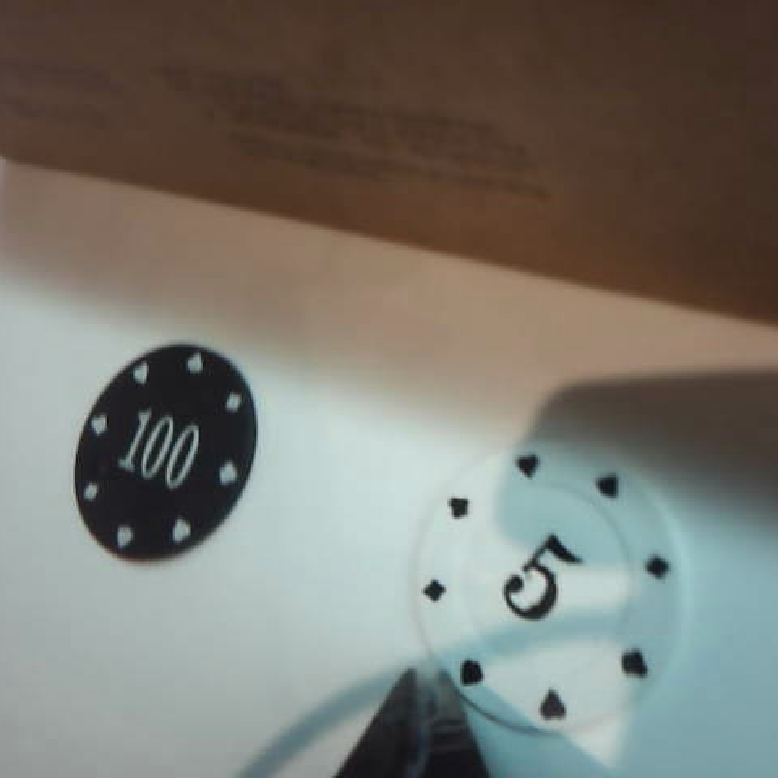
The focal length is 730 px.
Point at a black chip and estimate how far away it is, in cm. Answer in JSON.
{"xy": [167, 441], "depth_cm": 13.3}
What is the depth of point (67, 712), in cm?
12.8
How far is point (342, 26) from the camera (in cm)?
7.2
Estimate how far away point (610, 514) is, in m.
0.105
